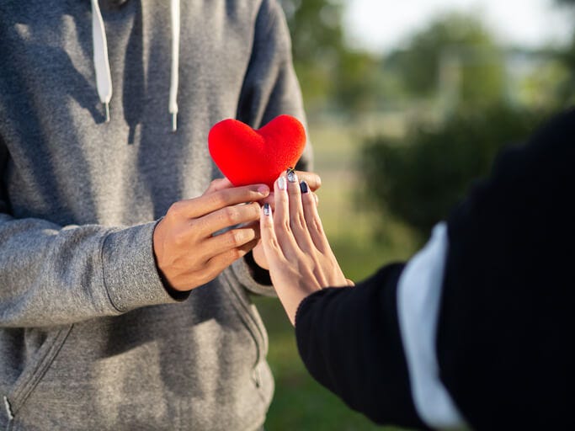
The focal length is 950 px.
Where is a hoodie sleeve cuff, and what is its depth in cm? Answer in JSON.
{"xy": [132, 269], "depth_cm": 99.5}
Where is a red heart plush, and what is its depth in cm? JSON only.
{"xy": [256, 149], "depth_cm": 105.5}
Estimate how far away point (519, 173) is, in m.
0.744
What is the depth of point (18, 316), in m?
1.030
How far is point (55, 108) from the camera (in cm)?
106.9
